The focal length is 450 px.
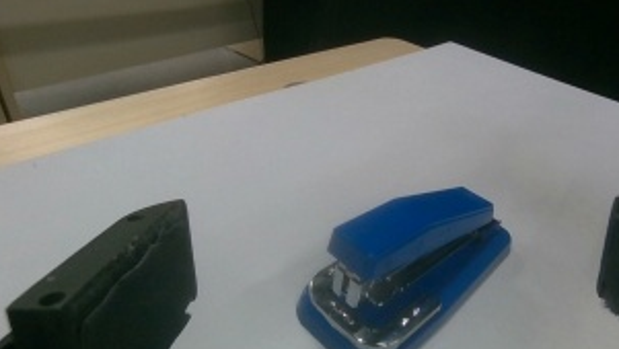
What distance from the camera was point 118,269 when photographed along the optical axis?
68 mm

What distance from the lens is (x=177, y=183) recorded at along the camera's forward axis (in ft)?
0.986

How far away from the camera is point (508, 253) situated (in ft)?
0.857

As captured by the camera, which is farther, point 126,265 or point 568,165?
point 568,165

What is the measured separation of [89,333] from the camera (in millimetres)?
60

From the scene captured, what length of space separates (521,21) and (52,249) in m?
0.883

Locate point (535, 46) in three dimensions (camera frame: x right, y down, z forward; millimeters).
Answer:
(439, -250, 834)

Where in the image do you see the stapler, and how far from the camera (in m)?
(408, 276), 0.208 m

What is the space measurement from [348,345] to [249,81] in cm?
36.4

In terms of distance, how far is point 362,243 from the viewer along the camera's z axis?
0.178 meters

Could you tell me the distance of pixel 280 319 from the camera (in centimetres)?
21.6

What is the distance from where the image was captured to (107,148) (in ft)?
1.084

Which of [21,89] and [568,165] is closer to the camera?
[568,165]

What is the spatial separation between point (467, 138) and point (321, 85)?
0.154 meters

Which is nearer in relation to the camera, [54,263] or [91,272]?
[91,272]

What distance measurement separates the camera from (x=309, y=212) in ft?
0.934

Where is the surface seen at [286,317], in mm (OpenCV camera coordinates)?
(-11, 70, 217)

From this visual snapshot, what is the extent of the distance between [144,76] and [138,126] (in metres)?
1.287
